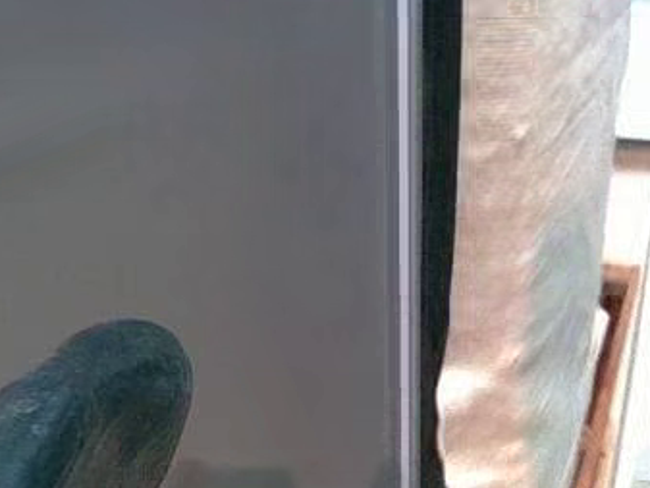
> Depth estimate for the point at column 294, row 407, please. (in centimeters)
29 centimeters
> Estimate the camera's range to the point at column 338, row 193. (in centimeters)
25 centimeters
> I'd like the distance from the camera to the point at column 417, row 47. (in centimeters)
23 centimeters
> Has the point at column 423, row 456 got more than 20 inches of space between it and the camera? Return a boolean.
false
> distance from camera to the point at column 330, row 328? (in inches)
11 inches
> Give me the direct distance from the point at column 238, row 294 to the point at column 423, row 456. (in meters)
0.09 meters
